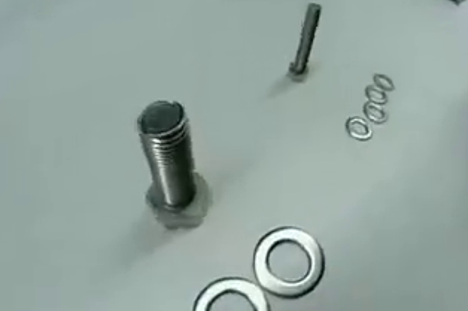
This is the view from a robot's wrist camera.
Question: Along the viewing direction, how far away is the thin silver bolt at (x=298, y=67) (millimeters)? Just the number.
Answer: 208

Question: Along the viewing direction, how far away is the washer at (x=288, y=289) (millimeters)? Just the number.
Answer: 147

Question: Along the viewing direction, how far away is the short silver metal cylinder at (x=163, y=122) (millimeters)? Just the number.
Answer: 108

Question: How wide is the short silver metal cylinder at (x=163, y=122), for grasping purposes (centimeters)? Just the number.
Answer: 1.8

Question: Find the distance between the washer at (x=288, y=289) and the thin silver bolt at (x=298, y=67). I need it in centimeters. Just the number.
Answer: 15.2

